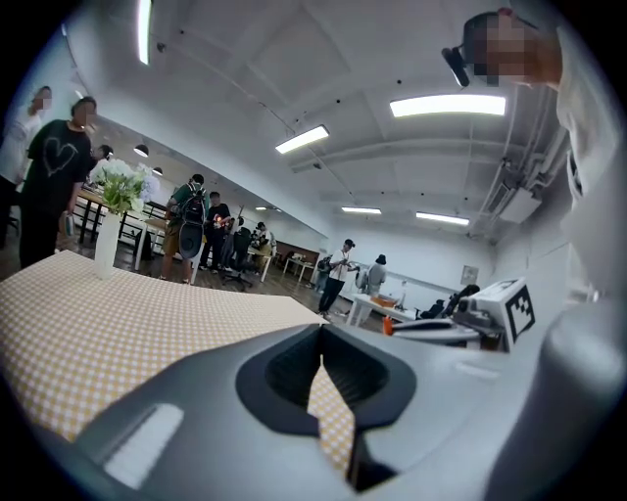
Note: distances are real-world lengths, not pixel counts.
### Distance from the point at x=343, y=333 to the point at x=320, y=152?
approx. 3967 mm

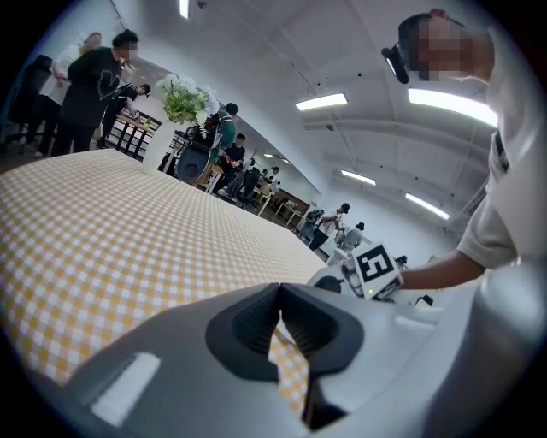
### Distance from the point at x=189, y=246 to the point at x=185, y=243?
approx. 12 mm

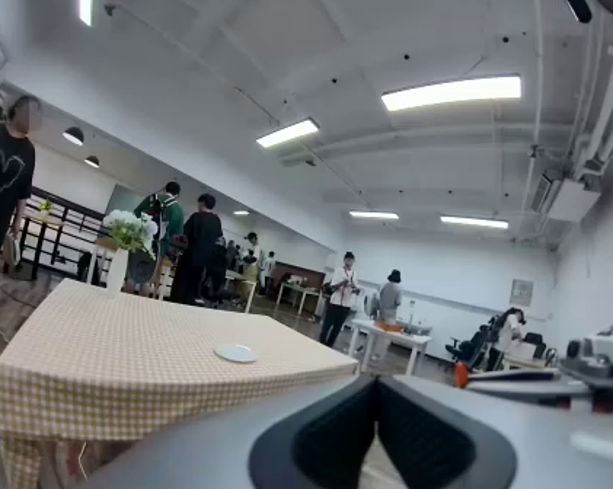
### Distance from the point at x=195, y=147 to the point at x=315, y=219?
approx. 3249 mm

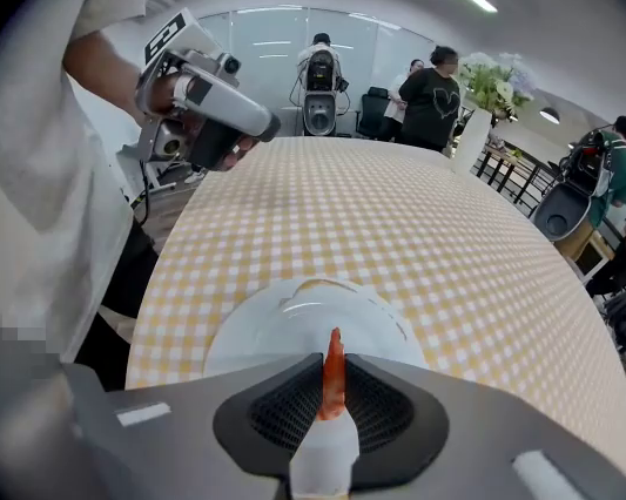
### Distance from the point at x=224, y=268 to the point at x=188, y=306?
approx. 50 mm

